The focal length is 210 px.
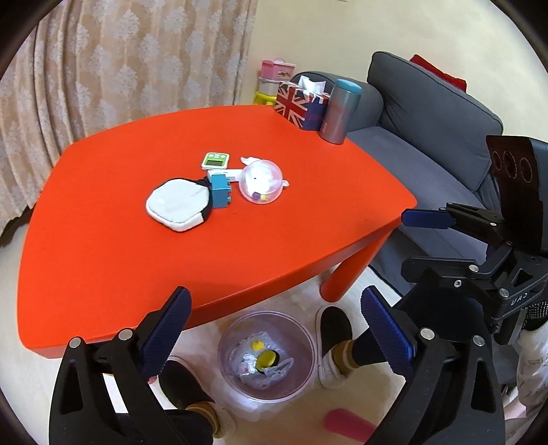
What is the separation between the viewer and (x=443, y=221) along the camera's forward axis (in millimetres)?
162

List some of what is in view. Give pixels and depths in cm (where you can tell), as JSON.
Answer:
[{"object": "clear trash bin", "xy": [301, 372]}, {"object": "red table", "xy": [102, 260], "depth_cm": 17.8}, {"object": "clear capsule ball", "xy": [262, 182]}, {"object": "blue block", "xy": [220, 190], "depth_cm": 24.1}, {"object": "white pouch", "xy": [176, 205], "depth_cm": 22.9}, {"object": "green timer", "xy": [215, 160], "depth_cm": 31.9}]

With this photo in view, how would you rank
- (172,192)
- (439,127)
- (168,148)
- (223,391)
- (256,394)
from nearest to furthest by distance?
(172,192), (168,148), (256,394), (223,391), (439,127)

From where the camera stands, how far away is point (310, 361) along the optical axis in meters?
0.400

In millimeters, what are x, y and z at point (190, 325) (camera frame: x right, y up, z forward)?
(-88, -96, 189)

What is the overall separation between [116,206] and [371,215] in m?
0.382

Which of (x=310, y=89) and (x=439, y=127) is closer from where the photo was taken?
(x=310, y=89)

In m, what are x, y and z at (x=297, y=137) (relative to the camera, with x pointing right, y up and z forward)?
(0.047, 0.217, 0.449)

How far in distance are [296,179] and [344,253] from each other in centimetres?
14.2

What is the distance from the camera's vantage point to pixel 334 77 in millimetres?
556

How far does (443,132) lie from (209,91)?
1343mm

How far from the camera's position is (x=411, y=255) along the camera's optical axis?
0.653 m

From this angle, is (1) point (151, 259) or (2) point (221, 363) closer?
(1) point (151, 259)

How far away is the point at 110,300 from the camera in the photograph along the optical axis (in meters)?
0.154

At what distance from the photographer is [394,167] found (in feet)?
1.805

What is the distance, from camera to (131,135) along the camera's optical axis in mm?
360

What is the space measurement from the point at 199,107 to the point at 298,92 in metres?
0.990

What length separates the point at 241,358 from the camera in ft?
1.650
